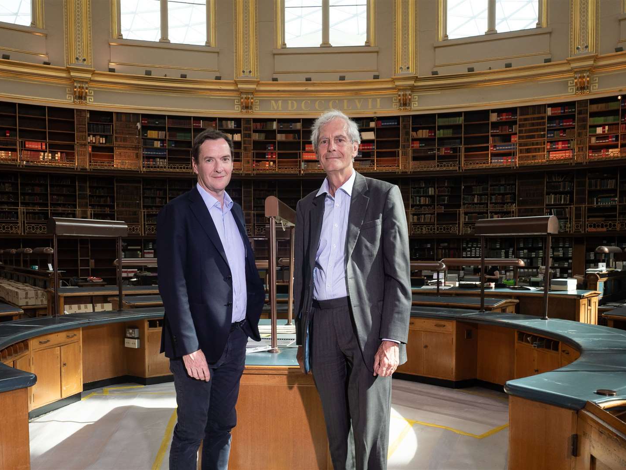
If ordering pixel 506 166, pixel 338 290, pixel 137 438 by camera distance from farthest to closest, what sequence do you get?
pixel 506 166 > pixel 137 438 > pixel 338 290

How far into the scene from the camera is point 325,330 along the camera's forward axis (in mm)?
1672

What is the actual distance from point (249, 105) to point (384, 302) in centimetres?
1116

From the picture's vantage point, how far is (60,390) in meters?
3.64

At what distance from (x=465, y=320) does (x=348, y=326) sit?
8.89 ft

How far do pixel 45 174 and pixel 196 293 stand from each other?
11.1m

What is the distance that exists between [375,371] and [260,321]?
227 centimetres

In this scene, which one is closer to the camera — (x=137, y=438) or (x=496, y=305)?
(x=137, y=438)

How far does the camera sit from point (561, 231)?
11.1 meters

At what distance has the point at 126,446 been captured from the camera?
2.96 m

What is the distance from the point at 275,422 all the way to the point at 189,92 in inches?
426

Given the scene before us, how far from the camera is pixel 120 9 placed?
1186 cm

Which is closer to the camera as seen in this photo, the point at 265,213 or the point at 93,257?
the point at 265,213

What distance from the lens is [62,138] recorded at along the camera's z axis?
11.2 m

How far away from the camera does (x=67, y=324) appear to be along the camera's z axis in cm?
357

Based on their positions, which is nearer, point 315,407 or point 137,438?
point 315,407

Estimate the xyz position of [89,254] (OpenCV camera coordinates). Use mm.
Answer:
(-5139, 455, 11235)

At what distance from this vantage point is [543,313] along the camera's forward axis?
3.61 m

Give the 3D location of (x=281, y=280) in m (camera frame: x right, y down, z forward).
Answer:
(-0.49, 0.70, 7.68)

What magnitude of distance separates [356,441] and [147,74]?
1177cm

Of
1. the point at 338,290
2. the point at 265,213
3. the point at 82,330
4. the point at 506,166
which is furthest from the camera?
the point at 506,166

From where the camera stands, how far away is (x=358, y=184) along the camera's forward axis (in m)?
1.72

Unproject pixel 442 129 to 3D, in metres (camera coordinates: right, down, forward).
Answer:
(3.10, -2.53, 11.93)
